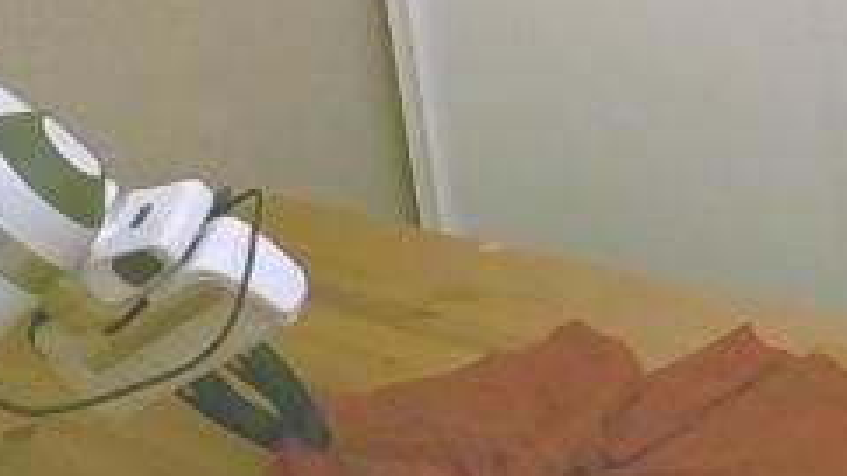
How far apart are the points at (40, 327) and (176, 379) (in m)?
0.104
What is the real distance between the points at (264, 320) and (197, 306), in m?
0.045
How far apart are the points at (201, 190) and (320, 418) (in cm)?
18.5
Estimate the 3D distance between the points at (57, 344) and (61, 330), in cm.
1.1
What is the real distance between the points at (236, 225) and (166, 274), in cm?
5.1
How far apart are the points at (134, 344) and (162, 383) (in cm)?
3.5
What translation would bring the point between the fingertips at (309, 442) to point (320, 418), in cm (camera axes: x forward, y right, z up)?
-1.8, 0.9, 2.2
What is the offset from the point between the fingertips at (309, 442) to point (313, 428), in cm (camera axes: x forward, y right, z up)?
-2.7, 0.6, 1.7
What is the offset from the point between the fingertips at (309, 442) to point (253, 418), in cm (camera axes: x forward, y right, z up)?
-0.5, -3.7, 1.8
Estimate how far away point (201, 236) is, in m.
0.852
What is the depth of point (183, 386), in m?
0.924
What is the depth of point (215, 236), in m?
0.848
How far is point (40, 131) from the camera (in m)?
0.762
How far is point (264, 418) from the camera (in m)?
0.948
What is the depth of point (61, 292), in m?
0.846
